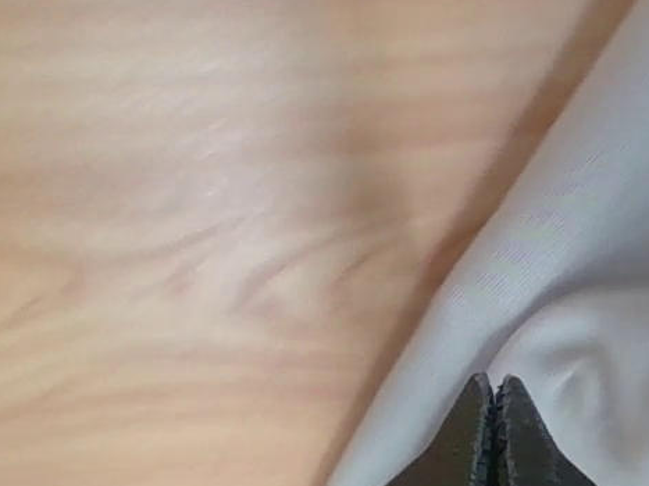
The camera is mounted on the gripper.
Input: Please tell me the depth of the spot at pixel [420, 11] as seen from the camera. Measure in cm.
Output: 16.8 centimeters.
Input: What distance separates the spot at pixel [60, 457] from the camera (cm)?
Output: 20.8 centimeters or so.
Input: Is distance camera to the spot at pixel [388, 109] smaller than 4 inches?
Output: Nope.
